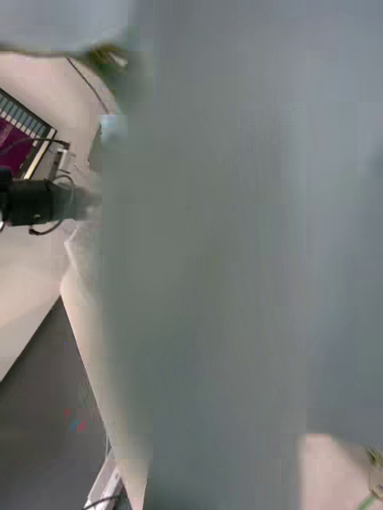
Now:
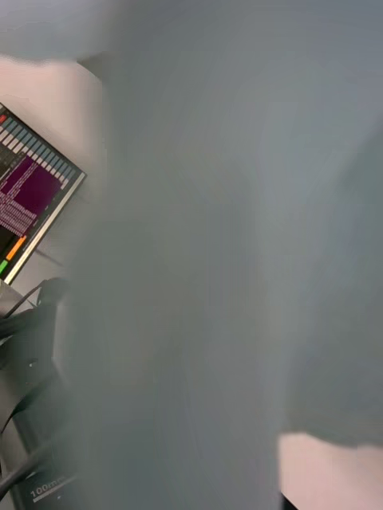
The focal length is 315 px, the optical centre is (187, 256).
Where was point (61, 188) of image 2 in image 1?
[34, 145]
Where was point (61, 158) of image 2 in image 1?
[30, 115]
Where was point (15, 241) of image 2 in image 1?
out of view
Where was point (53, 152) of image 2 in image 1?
[22, 109]
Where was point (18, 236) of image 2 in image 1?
out of view
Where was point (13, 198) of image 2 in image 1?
out of view
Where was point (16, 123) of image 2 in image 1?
out of view
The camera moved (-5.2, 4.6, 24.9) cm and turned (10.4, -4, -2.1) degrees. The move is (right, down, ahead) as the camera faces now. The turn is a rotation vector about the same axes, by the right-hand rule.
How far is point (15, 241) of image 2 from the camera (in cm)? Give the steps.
In image 1: out of view, so can't triangulate
Depth ≈ 175.2 cm
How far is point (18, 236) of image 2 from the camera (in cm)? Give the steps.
In image 1: out of view, so can't triangulate
Depth ≈ 175.9 cm
